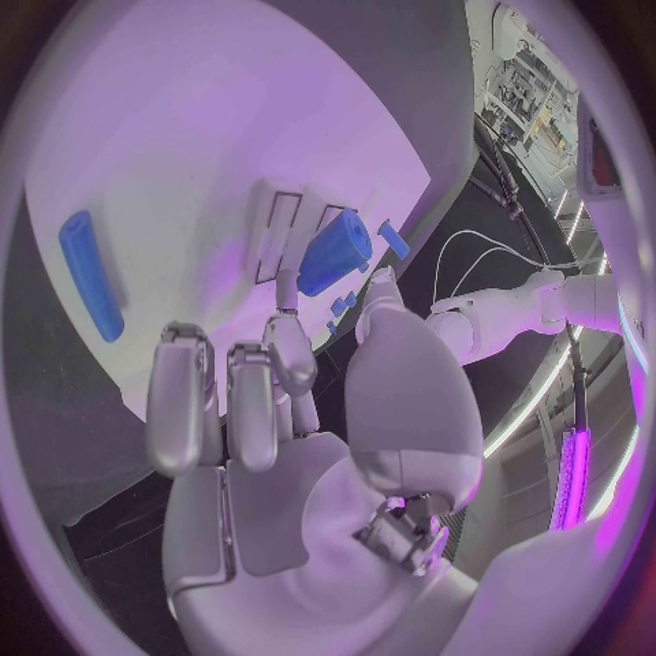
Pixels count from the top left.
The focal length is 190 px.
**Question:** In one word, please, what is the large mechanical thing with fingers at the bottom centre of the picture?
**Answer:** Hand

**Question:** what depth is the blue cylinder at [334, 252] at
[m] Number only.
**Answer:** 0.12

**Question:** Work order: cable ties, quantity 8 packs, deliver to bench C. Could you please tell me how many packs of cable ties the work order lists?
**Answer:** The work order lists 8 packs of cable ties.

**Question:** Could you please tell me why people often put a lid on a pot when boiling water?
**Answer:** A lid keeps the heat in, so the water boils faster.

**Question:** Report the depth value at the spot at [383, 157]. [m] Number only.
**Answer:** 0.13

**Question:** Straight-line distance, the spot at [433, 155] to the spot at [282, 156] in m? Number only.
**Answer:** 0.23

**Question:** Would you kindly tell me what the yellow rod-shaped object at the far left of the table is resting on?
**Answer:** The rod-shaped object at the far left is actually blue, and it is resting on a pale surface.

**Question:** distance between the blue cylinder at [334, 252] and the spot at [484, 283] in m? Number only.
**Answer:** 0.76

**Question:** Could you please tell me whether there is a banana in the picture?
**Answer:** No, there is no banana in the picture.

